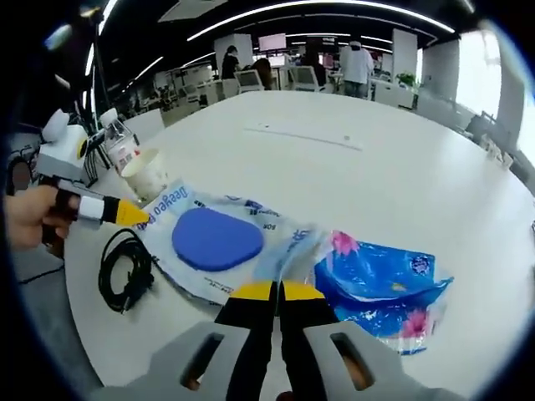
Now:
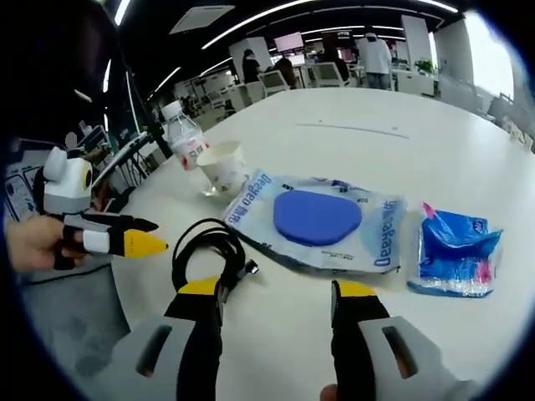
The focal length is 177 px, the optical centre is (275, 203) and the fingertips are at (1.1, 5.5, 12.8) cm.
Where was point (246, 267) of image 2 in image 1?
[150, 277]
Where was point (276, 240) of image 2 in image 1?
[167, 255]
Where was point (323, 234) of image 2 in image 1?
[212, 259]
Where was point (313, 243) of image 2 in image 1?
[198, 266]
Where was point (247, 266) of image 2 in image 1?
[151, 277]
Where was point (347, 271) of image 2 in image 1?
[219, 305]
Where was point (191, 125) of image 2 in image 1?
[124, 133]
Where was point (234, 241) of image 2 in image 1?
[144, 251]
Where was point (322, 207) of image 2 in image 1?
[222, 230]
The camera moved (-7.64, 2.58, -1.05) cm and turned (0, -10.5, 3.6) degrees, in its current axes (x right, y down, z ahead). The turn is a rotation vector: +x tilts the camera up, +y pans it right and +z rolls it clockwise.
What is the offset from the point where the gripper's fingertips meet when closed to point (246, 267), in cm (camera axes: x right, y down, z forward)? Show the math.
Same point in image 1: (150, 277)
Lens distortion: too large to triangulate
Depth ≈ 17.1 cm
Right of the camera ≈ -3.0 cm
Down from the camera ≈ 6.5 cm
Offset = (right, down, depth) − fingertips = (-3.0, 6.5, 17.1) − (1.1, 5.5, 12.8) = (-4.1, 1.0, 4.3) cm
Between the fingers? no
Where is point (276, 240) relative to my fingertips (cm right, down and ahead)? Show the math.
Same point in image 1: (167, 255)
Lens distortion: too large to triangulate
Depth ≈ 18.9 cm
Right of the camera = (x − centre x) × depth ÷ focal length = (276 − 275) × 18.9 ÷ 177 = 0.1 cm
Down from the camera = (y − centre y) × depth ÷ focal length = (240 − 203) × 18.9 ÷ 177 = 4.0 cm
Offset = (right, down, depth) − fingertips = (0.1, 4.0, 18.9) − (1.1, 5.5, 12.8) = (-1.0, -1.5, 6.1) cm
Between the fingers? no
